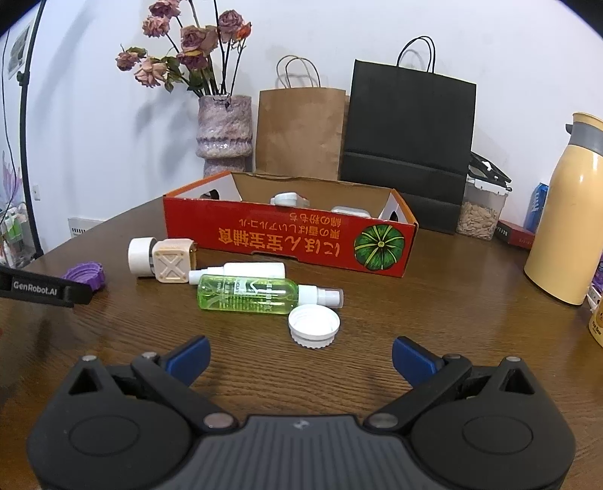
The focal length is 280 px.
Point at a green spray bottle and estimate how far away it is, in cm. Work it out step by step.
Pixel: (225, 293)
Opposite edges: (197, 292), (342, 299)
Size in pixels = √((342 - 197)² + (299 - 292)²) = 145 px
Real size ≈ 13.0 cm
Depth = focal length · real size / size in pixels = 280 · 13.0 / 145 = 25.1 cm
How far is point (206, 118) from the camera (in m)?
0.526
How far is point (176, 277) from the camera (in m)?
0.283
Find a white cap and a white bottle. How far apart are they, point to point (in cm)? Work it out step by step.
White cap: pixel (312, 323), depth ≈ 22.3 cm
White bottle: pixel (237, 269), depth ≈ 27.0 cm
Gap across the image ≈ 8.4 cm
Depth gap = 27.0 - 22.3 = 4.7 cm
Distance = √(gap across the image² + depth gap²) = √(8.4² + 4.7²) = 9.6 cm
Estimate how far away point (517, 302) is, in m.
0.302
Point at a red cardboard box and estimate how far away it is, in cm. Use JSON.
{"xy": [225, 211], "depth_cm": 33.2}
